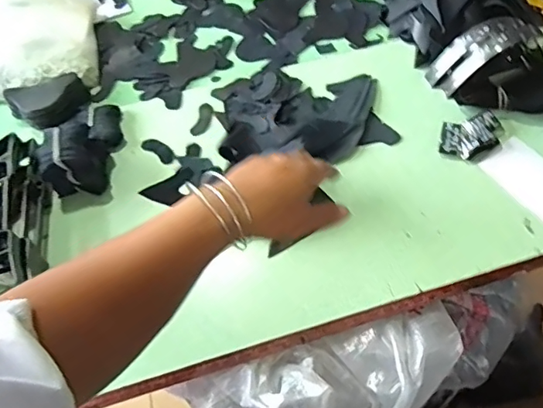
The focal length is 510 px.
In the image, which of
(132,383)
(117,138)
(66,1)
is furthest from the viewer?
(66,1)

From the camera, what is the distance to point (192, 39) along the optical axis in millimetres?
1105

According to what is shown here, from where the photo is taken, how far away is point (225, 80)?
3.400 feet

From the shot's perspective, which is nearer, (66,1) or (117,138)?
(117,138)

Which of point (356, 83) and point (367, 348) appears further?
point (356, 83)

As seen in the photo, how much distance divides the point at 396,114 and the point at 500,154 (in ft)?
0.69

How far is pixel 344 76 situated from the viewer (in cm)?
100.1

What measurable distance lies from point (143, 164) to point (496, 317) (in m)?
0.70

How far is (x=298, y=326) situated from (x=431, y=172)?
35.7cm

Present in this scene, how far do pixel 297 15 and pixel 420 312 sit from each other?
0.69m

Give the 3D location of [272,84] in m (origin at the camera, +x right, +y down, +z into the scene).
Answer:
(0.007, -0.236, 1.003)

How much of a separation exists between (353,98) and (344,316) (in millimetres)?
423

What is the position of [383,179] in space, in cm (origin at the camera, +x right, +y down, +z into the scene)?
(20.0, -4.4, 87.6)

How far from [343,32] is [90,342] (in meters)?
0.86

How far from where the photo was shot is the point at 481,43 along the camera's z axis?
880 mm

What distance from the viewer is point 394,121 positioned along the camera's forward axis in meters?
0.94

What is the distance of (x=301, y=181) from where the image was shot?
0.46 m

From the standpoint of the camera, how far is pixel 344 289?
79.6cm

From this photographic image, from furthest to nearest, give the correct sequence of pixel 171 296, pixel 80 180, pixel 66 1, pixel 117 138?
1. pixel 66 1
2. pixel 117 138
3. pixel 80 180
4. pixel 171 296

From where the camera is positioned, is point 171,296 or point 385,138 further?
point 385,138

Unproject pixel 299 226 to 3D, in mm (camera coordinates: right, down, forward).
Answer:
(28, 21, 471)

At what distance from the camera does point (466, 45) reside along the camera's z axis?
2.947 feet

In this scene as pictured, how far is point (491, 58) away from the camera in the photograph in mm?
868
